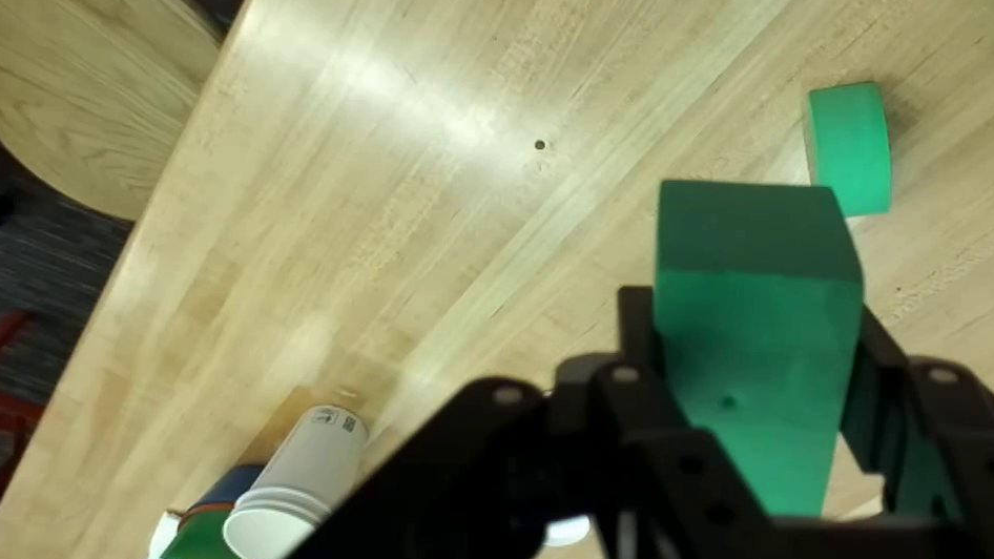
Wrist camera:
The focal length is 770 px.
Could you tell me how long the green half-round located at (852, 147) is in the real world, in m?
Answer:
0.07 meters
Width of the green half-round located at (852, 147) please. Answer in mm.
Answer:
43 millimeters
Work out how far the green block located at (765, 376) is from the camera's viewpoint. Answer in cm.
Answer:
15 centimeters
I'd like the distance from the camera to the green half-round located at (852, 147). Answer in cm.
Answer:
41 centimeters
